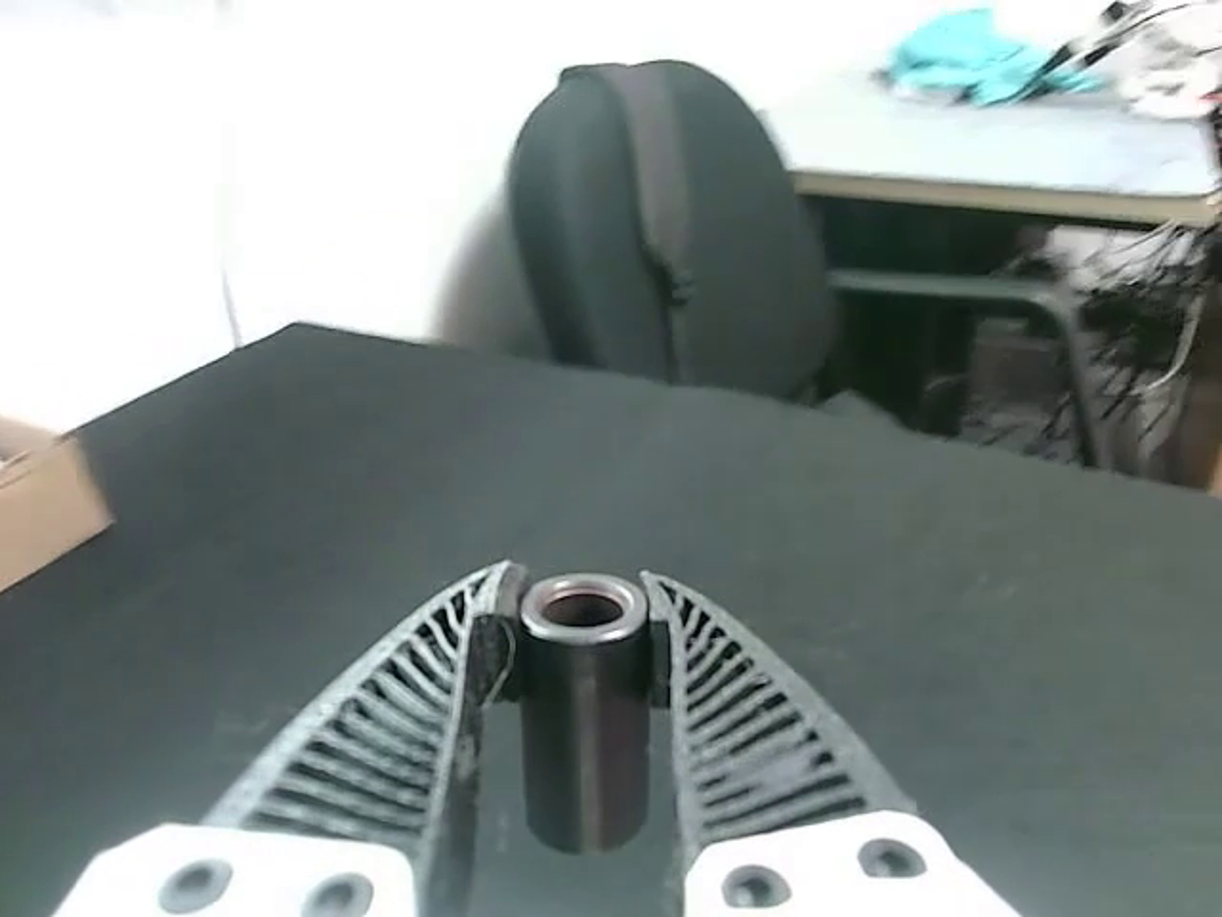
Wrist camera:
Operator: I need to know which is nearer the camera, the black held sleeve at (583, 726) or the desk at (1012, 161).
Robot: black held sleeve
